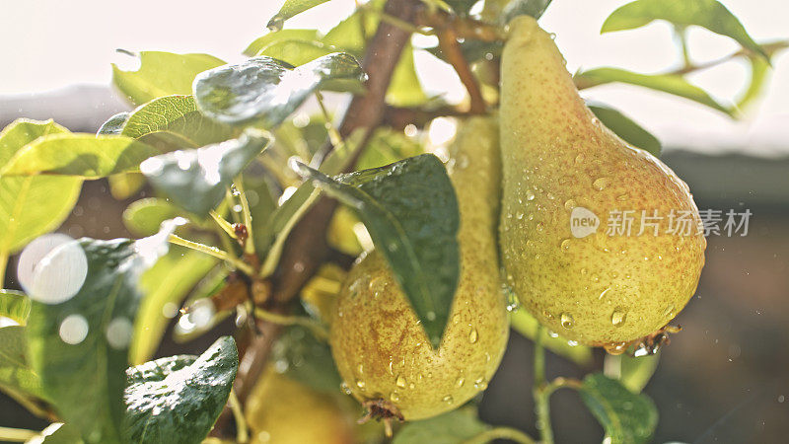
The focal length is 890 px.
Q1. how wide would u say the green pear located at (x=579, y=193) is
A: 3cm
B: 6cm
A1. B

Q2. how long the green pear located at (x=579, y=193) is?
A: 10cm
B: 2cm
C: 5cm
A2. A

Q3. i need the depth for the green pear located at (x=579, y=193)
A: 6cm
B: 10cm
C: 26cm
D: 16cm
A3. C

